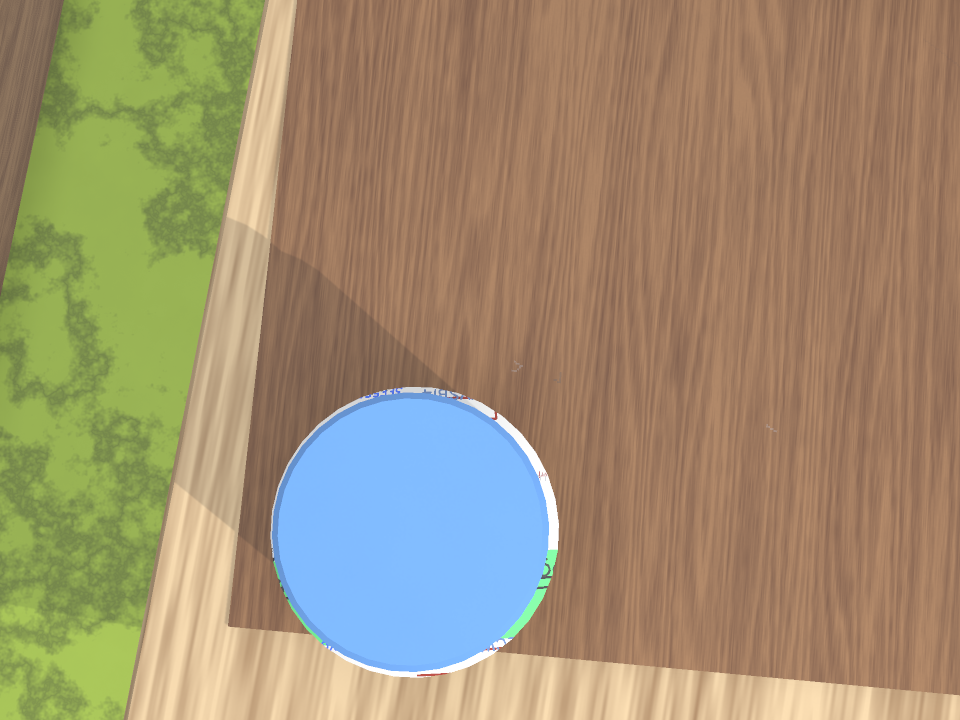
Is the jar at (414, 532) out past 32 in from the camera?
no

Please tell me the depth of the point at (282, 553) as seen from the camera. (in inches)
15.7 in

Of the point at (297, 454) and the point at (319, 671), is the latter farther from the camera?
yes

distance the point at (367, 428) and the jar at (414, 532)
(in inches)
1.3 in

